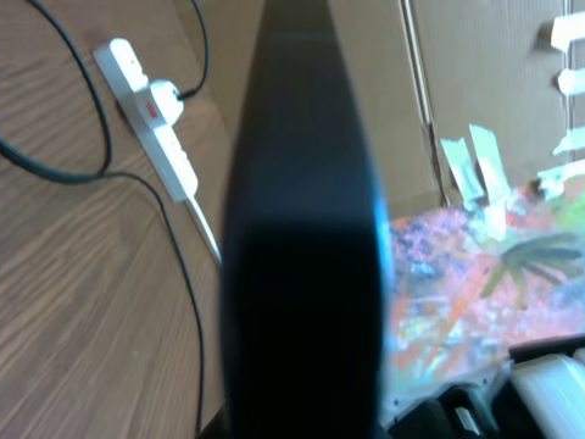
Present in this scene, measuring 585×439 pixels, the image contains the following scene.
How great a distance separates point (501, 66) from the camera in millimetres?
852

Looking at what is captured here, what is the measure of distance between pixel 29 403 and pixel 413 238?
0.926 m

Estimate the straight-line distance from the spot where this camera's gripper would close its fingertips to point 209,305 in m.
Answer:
0.485

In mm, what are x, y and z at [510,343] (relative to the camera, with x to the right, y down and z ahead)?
(681, 387, 1211)

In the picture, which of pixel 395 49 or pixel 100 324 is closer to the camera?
pixel 100 324

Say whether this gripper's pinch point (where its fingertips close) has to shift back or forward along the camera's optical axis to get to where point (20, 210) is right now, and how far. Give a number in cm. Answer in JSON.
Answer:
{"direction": "forward", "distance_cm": 20.1}

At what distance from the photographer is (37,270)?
296 millimetres

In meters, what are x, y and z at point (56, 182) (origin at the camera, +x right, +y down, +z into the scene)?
(-0.200, -0.032, 0.339)

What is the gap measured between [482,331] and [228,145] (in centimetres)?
94.6

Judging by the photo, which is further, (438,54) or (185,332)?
(438,54)

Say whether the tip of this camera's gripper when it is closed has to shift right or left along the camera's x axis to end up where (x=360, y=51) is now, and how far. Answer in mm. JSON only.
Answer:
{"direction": "right", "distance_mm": 144}

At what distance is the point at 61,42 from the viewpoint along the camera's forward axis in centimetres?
40.0

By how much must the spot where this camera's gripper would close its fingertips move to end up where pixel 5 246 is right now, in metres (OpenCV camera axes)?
(-0.199, -0.015, 0.180)

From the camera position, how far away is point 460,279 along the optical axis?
1.106m

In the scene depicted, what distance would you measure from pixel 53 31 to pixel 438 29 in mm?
726

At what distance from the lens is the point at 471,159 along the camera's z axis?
37.23 inches

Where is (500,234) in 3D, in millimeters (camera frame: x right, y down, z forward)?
(556, 41, 1039)

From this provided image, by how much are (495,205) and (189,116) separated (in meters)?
0.777

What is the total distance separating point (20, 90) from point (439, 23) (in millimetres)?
785

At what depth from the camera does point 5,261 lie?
273 millimetres

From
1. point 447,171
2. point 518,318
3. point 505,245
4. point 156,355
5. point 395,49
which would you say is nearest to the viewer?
point 156,355

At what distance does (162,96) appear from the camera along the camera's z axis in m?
0.470

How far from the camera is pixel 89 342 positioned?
32.6 cm

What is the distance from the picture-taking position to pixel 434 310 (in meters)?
1.155

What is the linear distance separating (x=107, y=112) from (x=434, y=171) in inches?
29.79

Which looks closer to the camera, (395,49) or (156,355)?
(156,355)

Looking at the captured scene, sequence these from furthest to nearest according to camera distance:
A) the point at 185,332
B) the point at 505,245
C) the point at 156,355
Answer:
the point at 505,245 → the point at 185,332 → the point at 156,355
